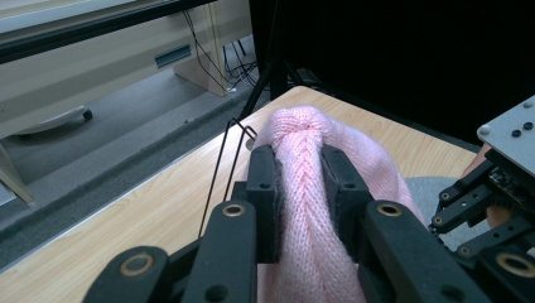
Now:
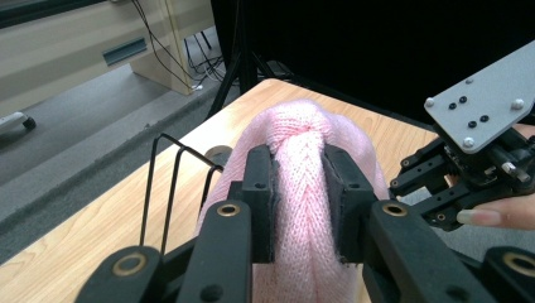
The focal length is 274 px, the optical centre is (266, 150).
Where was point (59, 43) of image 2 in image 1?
[122, 48]
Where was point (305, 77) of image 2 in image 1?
[332, 85]
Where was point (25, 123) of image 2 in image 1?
[85, 114]
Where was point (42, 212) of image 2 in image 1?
[97, 190]
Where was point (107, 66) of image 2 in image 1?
[157, 68]
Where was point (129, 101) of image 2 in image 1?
[170, 99]
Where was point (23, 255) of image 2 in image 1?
[120, 201]
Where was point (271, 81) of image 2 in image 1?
[300, 88]
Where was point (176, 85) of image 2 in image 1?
[212, 87]
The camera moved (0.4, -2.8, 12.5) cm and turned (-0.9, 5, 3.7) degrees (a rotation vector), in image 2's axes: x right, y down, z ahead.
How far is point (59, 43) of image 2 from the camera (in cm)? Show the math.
Match in image 1: (122, 48)
Lens distortion: small
With the camera's turn undone = (122, 48) rotated by (0.9, -5, -3.7) degrees = (82, 48)
Shift in x = 82 - 59 = 23 px
Pixels from centre = 82 - 266 = -184 px
Depth = (focal length · move right - pixels from centre · move ahead) / shift = (274 · 0.4 - (-184) · 12.5) / 23 = (109.6 - (-2300)) / 23 = 2409.6 / 23 = 104.8 cm
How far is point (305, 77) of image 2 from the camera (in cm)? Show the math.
Match in image 1: (332, 85)
Lens distortion: small
With the camera's turn undone = (332, 85) rotated by (0.9, -5, -3.7) degrees = (303, 78)
Shift in x = 303 - 305 = -2 px, too small to triangulate
Estimated depth ≈ 151.3 cm
